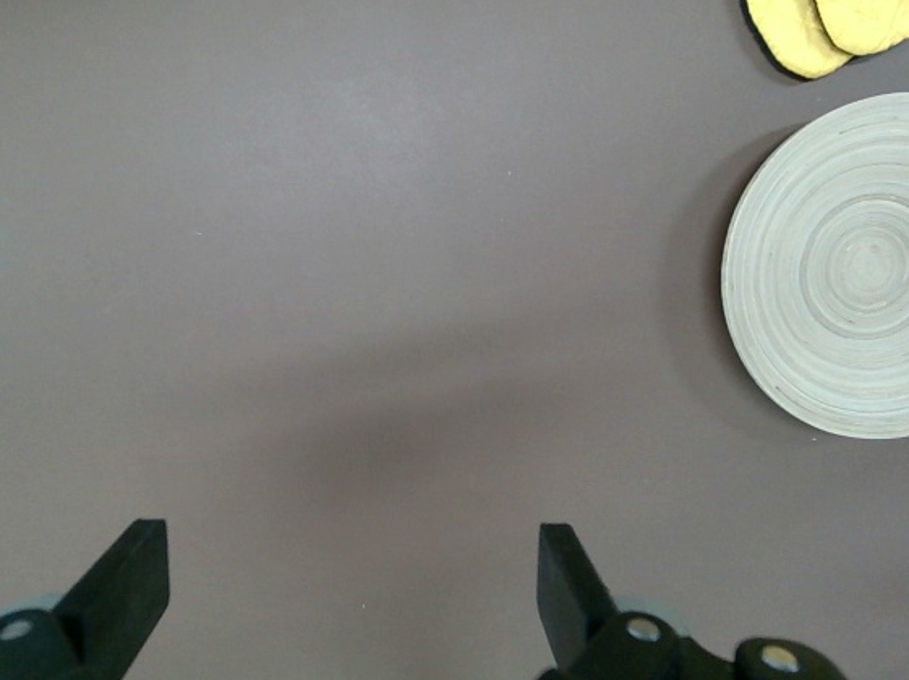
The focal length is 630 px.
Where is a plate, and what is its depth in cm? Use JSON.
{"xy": [817, 242], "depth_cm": 55.2}
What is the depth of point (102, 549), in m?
0.589
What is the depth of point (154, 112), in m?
0.540
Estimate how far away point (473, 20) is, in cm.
53.4
